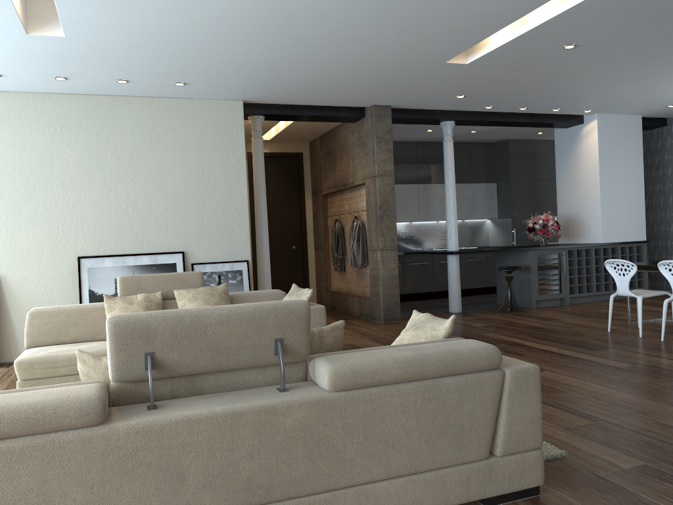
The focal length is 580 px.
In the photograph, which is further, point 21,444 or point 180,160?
point 180,160

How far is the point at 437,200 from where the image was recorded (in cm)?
1130

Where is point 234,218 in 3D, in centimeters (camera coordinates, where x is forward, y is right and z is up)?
(728, -128, 42)

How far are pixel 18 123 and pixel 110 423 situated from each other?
5609 mm

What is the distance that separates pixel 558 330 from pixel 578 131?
4.26 meters

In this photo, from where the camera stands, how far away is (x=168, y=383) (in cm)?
230

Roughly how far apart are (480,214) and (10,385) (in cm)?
882

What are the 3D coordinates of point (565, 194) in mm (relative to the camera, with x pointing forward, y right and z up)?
(9991, 3926, 997)

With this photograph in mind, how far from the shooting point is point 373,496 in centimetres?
231

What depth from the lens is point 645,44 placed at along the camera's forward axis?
5.84m

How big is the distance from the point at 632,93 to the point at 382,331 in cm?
472

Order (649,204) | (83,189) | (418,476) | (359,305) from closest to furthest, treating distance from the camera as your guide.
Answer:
(418,476)
(83,189)
(359,305)
(649,204)

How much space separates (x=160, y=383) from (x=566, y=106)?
8.02 meters

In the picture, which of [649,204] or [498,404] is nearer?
[498,404]

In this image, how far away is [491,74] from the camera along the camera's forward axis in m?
6.68

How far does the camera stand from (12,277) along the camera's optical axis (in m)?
6.45

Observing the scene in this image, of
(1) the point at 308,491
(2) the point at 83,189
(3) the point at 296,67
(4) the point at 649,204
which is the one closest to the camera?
(1) the point at 308,491

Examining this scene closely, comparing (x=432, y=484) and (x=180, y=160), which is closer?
(x=432, y=484)

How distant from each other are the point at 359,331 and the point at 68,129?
4.21m

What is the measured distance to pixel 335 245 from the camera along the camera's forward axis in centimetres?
984

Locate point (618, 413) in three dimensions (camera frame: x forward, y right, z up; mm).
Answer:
(3691, 1788, -1022)

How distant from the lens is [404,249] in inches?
452

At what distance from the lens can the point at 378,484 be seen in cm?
232
